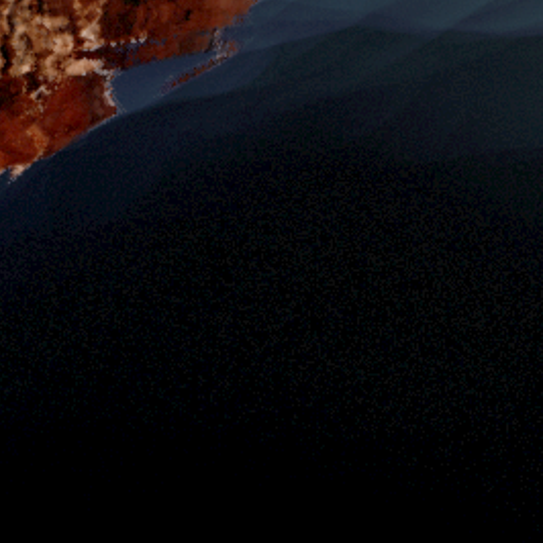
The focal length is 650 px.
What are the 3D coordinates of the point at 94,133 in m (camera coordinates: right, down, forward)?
(-3.58, -2.80, 12.63)

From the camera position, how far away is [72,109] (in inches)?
539

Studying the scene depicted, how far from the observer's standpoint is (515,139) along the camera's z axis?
10672mm

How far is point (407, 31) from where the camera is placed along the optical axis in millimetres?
13968

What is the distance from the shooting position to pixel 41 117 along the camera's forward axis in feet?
44.8

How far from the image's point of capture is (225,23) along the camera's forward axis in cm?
1595

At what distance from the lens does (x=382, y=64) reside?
42.9ft

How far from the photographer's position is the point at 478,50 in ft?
42.4

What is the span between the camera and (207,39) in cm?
1537

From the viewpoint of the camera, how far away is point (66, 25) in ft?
59.4
